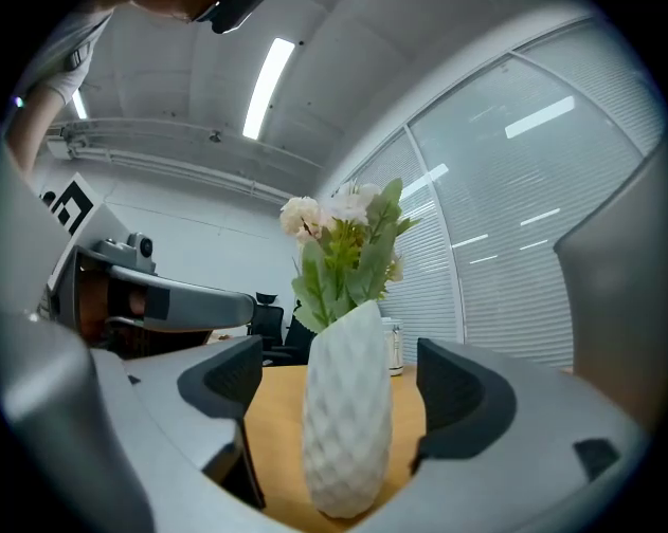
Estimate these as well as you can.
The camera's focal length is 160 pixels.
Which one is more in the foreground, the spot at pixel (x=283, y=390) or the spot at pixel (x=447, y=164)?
The spot at pixel (x=283, y=390)

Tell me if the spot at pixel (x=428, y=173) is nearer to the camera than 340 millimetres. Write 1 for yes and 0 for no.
0

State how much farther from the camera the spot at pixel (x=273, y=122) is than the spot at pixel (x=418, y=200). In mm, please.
1072 millimetres

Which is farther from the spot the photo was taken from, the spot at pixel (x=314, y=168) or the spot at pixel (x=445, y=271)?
The spot at pixel (x=314, y=168)

